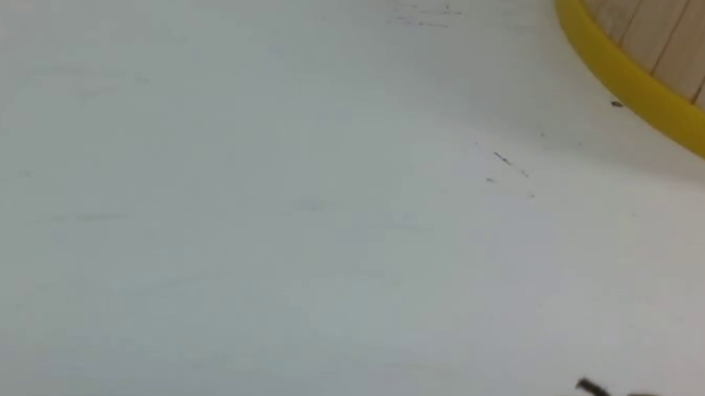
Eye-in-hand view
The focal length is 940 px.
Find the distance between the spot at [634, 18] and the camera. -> approximately 35.3 cm
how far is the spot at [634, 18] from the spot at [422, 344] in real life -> approximately 16.0 cm
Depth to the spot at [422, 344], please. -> approximately 26.2 cm
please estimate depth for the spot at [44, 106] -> approximately 30.4 cm
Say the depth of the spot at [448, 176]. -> approximately 31.6 cm
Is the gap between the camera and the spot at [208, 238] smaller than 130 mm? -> no
